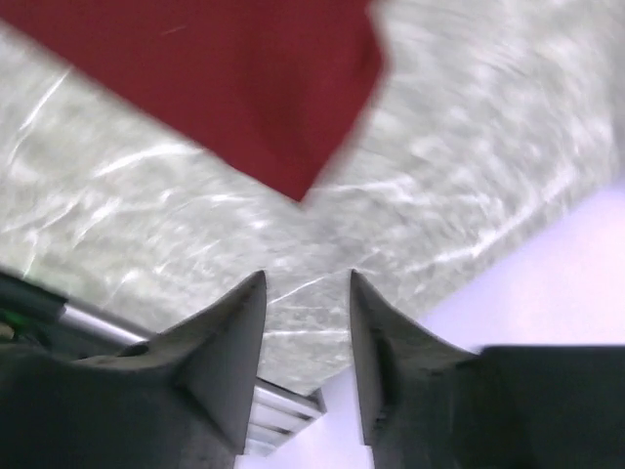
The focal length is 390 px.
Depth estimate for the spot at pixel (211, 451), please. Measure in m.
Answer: 0.077 m
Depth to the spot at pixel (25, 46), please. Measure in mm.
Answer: 153 mm
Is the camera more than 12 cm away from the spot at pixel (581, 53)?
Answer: Yes
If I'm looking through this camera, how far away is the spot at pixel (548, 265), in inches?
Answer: 13.5 in
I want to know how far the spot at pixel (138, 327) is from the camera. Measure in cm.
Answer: 26.3 cm
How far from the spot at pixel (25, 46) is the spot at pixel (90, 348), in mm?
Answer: 183 mm
